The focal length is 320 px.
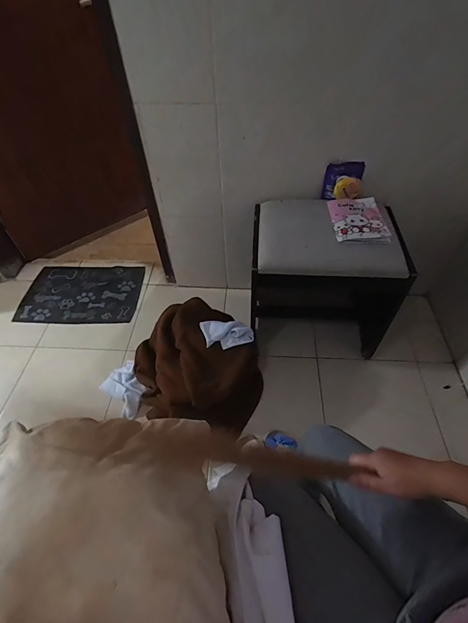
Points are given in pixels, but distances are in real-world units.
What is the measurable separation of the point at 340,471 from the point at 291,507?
112 mm

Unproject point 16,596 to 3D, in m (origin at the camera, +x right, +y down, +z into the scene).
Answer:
(-0.228, 0.299, 0.337)

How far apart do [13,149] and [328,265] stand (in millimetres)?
1442

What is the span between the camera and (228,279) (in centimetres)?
144.4

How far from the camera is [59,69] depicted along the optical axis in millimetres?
1288

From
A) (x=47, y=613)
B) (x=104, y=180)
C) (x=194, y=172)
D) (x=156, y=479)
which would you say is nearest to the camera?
(x=47, y=613)

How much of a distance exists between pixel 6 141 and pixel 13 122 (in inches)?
3.44

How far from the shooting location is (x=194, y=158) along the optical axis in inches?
42.04

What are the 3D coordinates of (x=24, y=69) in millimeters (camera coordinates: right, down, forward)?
(-826, -954, 1266)

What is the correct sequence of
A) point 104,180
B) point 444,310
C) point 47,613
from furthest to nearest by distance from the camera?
point 104,180, point 444,310, point 47,613

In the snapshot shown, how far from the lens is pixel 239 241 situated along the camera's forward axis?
1283 millimetres

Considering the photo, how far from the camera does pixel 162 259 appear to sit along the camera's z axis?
1468 mm

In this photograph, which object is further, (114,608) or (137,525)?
(137,525)

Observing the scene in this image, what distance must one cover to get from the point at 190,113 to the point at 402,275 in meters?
0.788

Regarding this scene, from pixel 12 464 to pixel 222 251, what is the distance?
1.051m

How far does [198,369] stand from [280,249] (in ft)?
1.564

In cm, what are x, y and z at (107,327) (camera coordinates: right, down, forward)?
(-54.9, 6.8, 140.0)

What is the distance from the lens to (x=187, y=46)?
841 mm

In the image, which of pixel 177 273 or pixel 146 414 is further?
pixel 177 273

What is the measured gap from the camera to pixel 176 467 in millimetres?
489

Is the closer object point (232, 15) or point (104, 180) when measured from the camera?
point (232, 15)

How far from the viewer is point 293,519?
501 mm

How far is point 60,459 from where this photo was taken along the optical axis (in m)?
0.446
